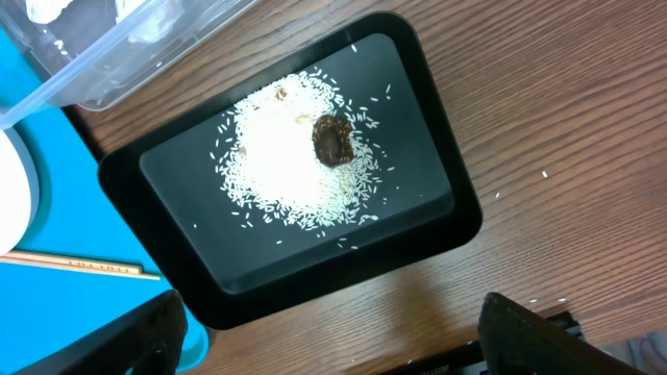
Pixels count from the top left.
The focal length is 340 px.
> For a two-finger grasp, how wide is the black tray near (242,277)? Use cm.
Probably around 19.8 cm.
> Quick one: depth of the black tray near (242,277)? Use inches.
The black tray near (242,277) sits about 13.5 in away.
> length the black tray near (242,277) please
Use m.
I'd put the black tray near (242,277) at 0.280 m.
